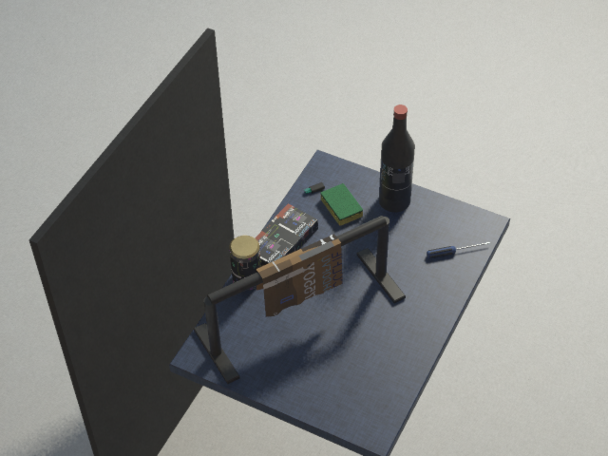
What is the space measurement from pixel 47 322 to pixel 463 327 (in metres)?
1.311

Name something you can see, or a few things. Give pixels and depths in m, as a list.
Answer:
- sponge [341, 204]: 2.806 m
- can [244, 257]: 2.588 m

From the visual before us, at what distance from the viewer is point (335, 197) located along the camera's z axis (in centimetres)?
282.1

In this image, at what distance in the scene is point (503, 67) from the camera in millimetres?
4511

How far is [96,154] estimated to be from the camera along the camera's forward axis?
13.960 feet

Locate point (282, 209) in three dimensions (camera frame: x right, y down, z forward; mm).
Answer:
(-50, -43, 2786)

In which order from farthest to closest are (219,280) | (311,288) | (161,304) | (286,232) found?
(219,280)
(161,304)
(286,232)
(311,288)

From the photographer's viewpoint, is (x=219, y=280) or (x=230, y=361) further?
(x=219, y=280)

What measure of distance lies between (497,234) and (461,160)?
4.798 feet

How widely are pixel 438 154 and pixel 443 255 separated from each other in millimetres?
1549

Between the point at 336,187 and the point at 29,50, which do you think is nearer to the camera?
the point at 336,187

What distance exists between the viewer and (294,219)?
276.5 centimetres

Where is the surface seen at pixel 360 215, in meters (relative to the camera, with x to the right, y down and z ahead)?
(0.132, -0.030, 2.804)

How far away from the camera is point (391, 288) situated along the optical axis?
266.4 cm

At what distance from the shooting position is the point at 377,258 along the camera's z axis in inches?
103.86

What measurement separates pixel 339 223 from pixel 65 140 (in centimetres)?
180.6

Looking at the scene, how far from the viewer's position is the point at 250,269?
2.620m

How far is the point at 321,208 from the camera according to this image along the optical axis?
111.53 inches
